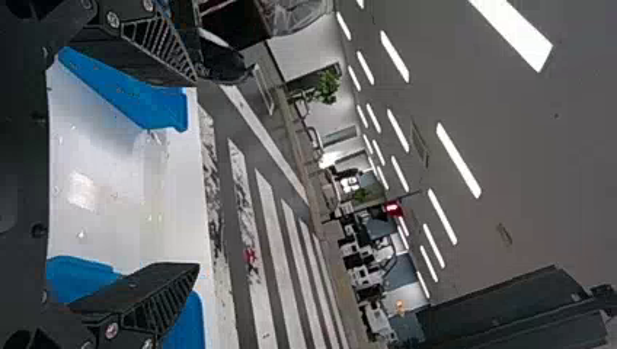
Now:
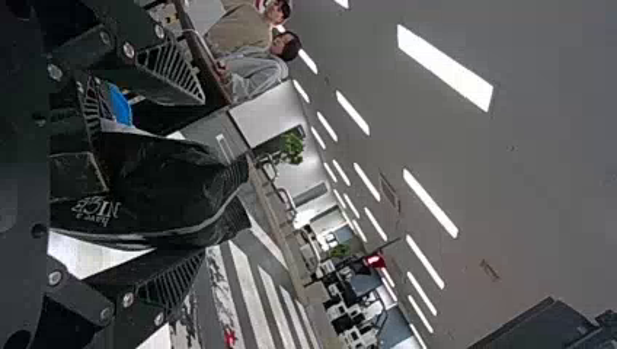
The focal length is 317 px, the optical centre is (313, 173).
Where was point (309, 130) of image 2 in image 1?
[346, 69]
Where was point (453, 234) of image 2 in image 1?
[475, 195]
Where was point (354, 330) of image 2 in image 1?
[363, 269]
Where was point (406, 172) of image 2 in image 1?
[440, 127]
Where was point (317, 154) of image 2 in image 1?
[352, 96]
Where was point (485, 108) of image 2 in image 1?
[538, 68]
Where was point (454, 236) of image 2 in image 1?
[477, 196]
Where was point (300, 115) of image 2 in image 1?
[339, 53]
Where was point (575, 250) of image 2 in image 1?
[597, 227]
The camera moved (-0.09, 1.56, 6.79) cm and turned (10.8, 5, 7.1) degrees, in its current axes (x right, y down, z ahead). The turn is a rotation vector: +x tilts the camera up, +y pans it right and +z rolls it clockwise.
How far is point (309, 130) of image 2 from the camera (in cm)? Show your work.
Same point in image 1: (346, 69)
Lens distortion: small
With the camera's turn undone = (346, 69) rotated by (-10.8, -5, -7.1) degrees = (309, 131)
Parallax in y = 131 - 130 = 1 px, too small to triangulate
Estimated depth: about 811.8 cm
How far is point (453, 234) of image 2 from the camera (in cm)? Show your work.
Same point in image 1: (475, 195)
Lens distortion: small
With the camera's turn undone = (475, 195) rotated by (-10.8, -5, -7.1) degrees = (450, 236)
Parallax in x = 450 - 453 = -3 px, too small to triangulate
Estimated depth: about 456.5 cm
